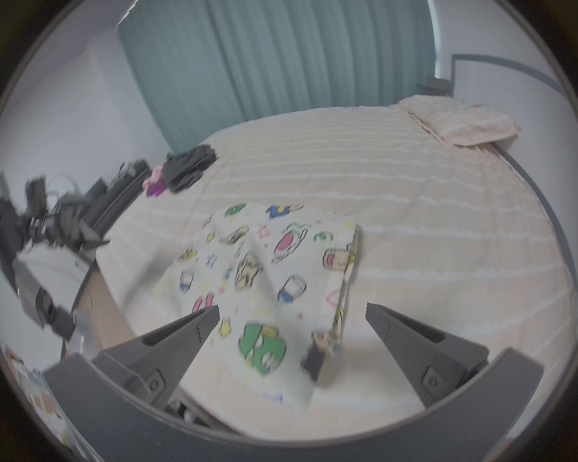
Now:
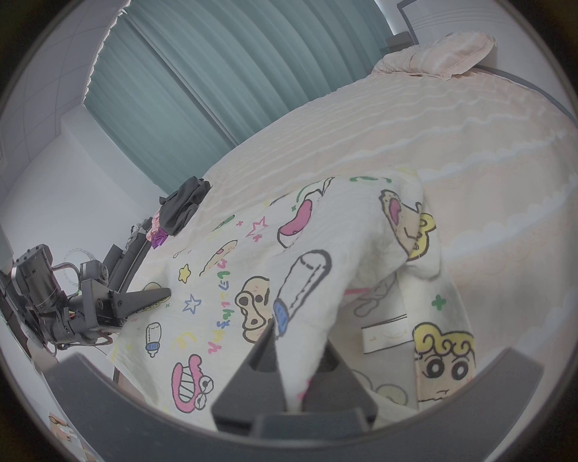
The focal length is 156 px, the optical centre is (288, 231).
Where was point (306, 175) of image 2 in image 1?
[294, 194]
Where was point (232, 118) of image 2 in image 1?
[254, 91]
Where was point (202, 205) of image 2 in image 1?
[206, 175]
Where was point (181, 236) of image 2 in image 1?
[183, 198]
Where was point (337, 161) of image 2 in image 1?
[317, 192]
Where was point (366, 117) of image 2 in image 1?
[356, 160]
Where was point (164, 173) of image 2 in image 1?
[170, 119]
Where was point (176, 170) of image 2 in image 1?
[182, 121]
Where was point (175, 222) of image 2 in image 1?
[178, 182]
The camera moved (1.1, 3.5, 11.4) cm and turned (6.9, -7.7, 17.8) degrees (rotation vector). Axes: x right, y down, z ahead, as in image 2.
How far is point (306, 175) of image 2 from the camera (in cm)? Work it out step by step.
In image 1: (294, 194)
Lens distortion: small
Without the rotation = (294, 194) rotated by (-6.9, 7.7, -17.8) degrees = (306, 210)
Disparity in y = 210 - 175 = 35 px
Pixels from centre = 210 - 231 = -21 px
Depth = (focal length * move down - pixels from centre * move ahead) / disparity = (156 * 3.5 - (-21) * 11.4) / 35 = (546 - (-239.4)) / 35 = 785.4 / 35 = 22.4 cm
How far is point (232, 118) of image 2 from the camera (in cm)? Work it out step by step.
In image 1: (254, 91)
Lens distortion: too large to triangulate
Depth ≈ 123.3 cm
